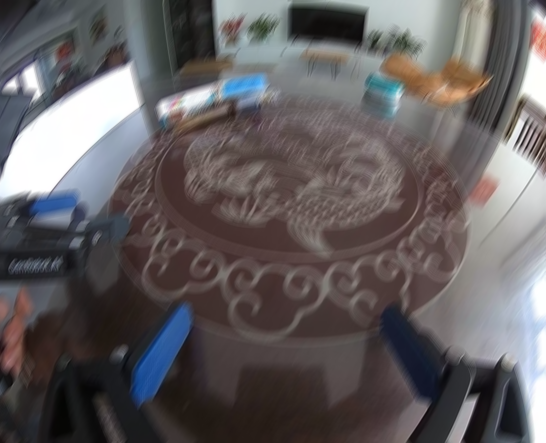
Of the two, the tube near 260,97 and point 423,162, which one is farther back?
I'd go with the tube near 260,97.
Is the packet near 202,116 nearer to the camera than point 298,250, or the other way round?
I'd say point 298,250.
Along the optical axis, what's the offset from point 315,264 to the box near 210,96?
It's 0.115 metres farther away.
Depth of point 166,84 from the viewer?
Approximately 0.467 metres.
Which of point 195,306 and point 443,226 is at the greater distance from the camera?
Point 443,226 is further.
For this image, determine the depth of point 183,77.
Its depth is about 0.505 metres.
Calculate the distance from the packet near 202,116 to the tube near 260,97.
It comes to 0.074 metres.
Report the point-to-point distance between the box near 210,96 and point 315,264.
I'd say 0.238 metres.
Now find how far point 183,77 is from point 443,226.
That's roughly 0.662 metres.
